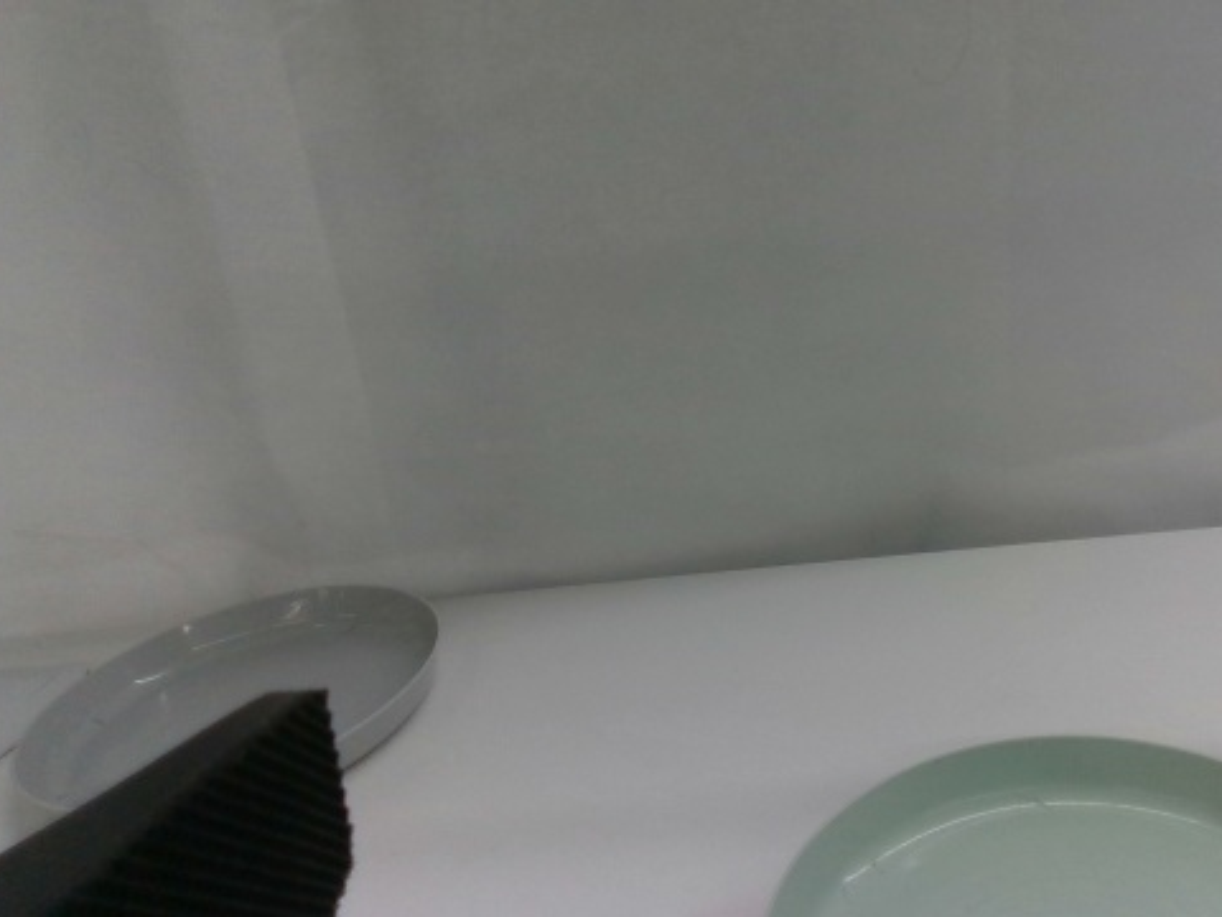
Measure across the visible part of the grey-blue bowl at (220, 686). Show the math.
Real size ~ 18.6 cm
Edges: (31, 725), (433, 660)
Apparent size = sqrt((433 - 31)**2 + (725 - 660)**2) = 407 px
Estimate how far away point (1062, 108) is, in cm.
55.5
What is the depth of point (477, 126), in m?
0.557
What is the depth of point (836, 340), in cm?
59.8
